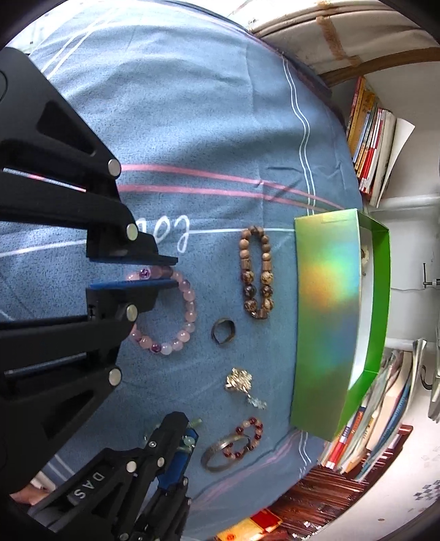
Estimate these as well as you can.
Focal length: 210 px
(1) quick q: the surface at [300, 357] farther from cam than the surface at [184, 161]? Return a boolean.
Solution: True
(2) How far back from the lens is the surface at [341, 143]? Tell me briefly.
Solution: Its depth is about 316 mm.
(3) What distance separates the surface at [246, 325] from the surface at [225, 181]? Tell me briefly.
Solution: Close to 121 mm.
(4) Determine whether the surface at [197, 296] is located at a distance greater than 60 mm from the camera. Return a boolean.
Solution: True
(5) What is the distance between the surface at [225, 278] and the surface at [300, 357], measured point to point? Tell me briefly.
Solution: Estimated: 138 mm.
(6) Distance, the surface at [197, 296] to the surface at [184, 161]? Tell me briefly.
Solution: Approximately 99 mm.
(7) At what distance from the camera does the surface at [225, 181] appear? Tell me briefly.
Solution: 158 mm from the camera.
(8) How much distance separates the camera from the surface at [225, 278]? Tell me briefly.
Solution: That's 159 mm.
